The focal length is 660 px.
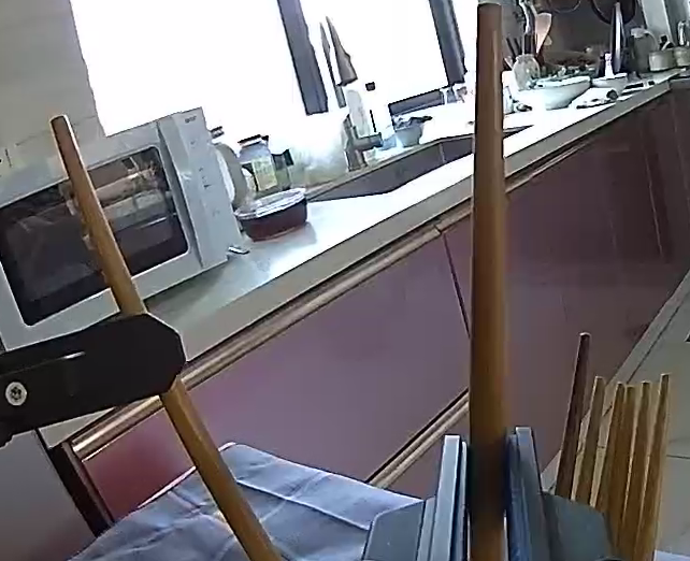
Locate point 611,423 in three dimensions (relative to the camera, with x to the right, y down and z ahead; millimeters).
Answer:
(90, 50, 210)

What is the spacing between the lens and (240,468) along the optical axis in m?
0.589

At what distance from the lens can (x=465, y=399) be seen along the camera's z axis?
3.876 ft

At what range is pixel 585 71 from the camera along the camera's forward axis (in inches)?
76.77

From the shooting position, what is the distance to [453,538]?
0.287 ft

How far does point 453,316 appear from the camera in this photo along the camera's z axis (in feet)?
3.814

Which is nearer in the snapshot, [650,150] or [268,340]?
[268,340]

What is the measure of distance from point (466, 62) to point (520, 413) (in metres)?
1.422

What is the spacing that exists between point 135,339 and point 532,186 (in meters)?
1.315

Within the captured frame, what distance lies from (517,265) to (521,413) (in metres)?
0.312

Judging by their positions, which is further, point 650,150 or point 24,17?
point 650,150

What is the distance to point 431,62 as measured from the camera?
226.7cm

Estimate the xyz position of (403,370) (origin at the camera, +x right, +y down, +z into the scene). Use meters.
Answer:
(0.094, 0.146, 1.066)

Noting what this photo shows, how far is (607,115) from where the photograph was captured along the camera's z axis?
5.238 ft

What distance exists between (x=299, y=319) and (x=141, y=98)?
84.0cm

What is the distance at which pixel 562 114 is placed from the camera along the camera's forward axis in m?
1.675

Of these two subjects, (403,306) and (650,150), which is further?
(650,150)

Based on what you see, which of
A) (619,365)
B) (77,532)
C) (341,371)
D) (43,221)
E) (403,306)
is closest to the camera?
(77,532)

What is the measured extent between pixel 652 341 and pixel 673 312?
22.7 cm

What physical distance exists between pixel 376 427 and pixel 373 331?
0.151m

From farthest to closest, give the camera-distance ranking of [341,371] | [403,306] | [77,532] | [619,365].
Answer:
1. [619,365]
2. [403,306]
3. [341,371]
4. [77,532]

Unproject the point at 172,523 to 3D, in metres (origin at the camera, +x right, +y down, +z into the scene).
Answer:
(-0.154, 0.204, 0.527)

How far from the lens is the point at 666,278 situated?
1.991 metres
